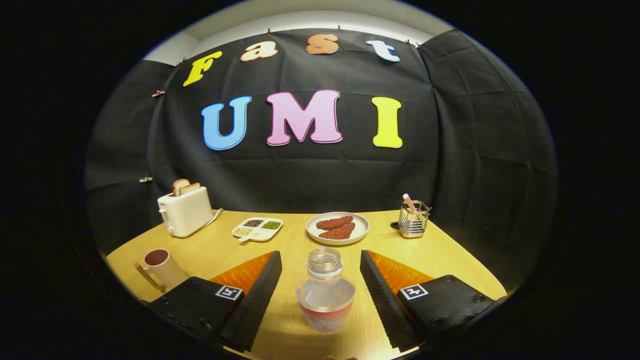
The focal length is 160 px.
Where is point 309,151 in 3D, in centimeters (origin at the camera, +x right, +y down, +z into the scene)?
(-6.2, -17.7, 69.9)

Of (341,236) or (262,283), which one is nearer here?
(262,283)

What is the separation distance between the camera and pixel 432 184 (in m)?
0.745

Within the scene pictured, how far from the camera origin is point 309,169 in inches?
28.13

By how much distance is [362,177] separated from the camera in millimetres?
728

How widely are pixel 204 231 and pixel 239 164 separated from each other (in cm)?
39.5

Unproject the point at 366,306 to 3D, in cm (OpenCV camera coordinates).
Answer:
(7.0, 22.4, 18.9)

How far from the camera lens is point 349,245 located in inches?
15.62

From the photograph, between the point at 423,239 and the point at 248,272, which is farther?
the point at 423,239

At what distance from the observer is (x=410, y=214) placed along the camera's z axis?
396 mm

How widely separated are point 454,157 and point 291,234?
2.768 ft

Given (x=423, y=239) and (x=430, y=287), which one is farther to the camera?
(x=423, y=239)

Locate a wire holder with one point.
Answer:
[414,219]

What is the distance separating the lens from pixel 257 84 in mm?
624

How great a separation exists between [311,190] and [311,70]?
0.697 meters

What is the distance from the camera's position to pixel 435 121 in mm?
679

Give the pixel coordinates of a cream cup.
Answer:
[163, 268]

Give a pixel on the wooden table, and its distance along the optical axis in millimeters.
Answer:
(450,255), 280 millimeters

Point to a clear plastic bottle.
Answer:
(326, 295)

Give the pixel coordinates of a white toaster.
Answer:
(185, 210)

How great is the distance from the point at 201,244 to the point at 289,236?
294 mm

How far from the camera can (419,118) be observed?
67.6 cm
